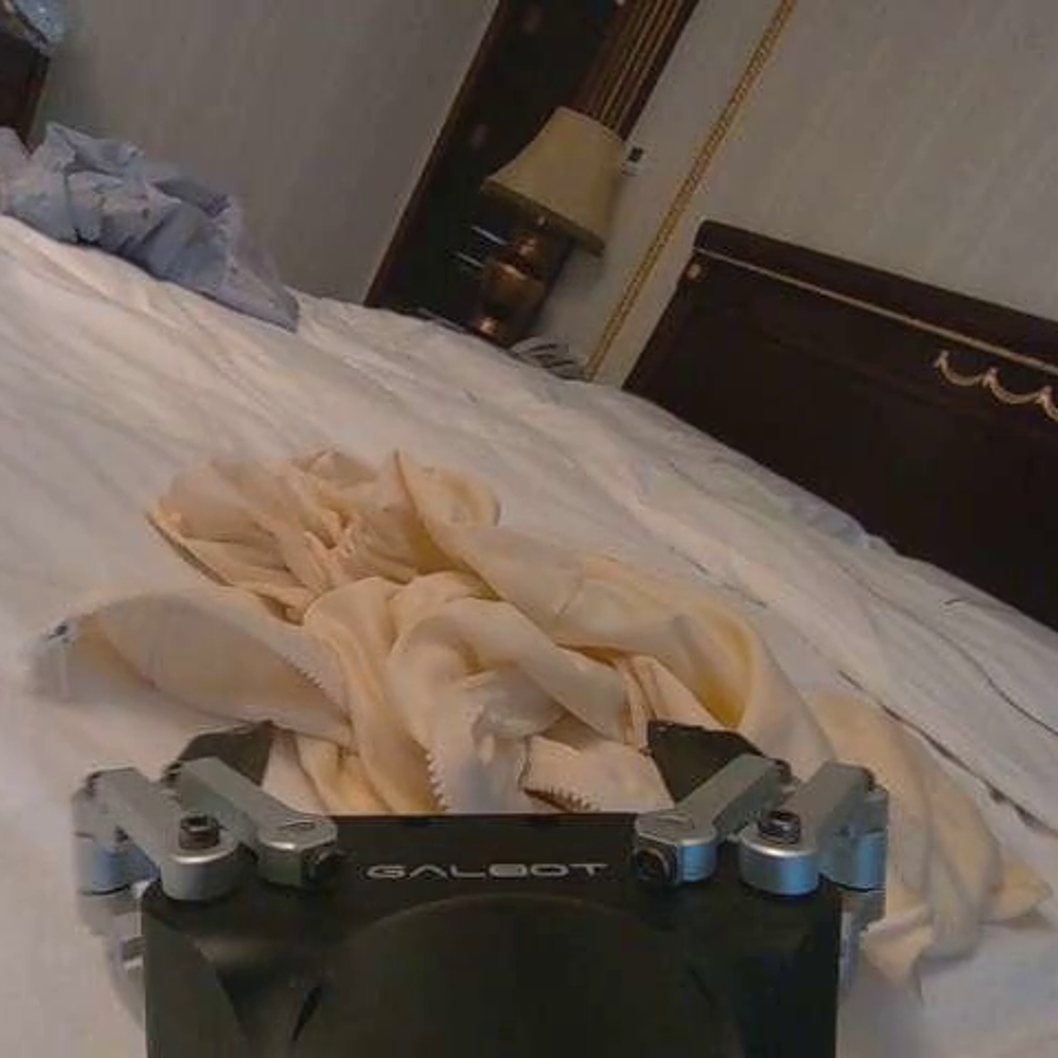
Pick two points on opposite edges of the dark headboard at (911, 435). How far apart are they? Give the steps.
True size ≈ 51.9 cm
Opposite edges: (866, 523), (980, 302)
Size in the image = sqrt((980 - 866)^2 + (523 - 302)^2) = 249 px
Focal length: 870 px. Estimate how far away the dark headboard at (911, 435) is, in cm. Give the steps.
Distance = focal length * true size / size in the image = 870 * 51.9 / 249 = 181.3 cm
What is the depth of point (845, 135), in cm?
221.1
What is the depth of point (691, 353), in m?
2.41
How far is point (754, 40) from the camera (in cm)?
250.5
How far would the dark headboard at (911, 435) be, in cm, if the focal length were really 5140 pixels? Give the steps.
Distance = focal length * true size / size in the image = 5140 * 51.9 / 249 = 1071.3 cm
